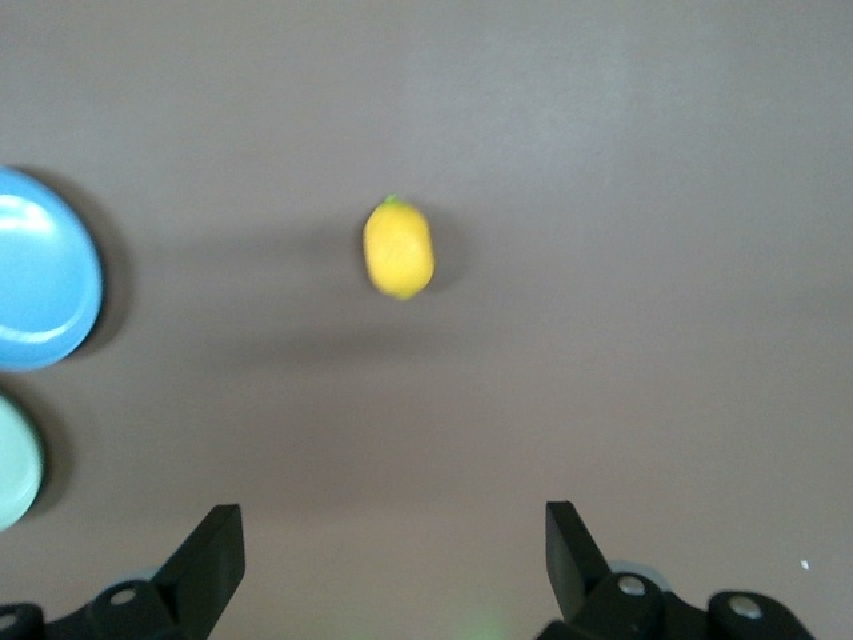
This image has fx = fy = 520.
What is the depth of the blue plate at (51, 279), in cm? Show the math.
Physical span ≈ 17.3 cm
Opposite edges: (51, 191), (51, 363)
Span in the image = 363 - 191 = 172 px
Distance from the camera = focal length × physical span / span in the image = 520 × 17.3 / 172 = 52.3 cm
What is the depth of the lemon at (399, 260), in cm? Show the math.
Physical span ≈ 9.6 cm
Opposite edges: (390, 197), (405, 299)
Span in the image = √((405 - 390)² + (299 - 197)²) = 103 px
Distance from the camera = focal length × physical span / span in the image = 520 × 9.6 / 103 = 48.5 cm
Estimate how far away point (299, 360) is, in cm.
54.1
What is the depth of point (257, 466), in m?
0.575
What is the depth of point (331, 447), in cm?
56.6
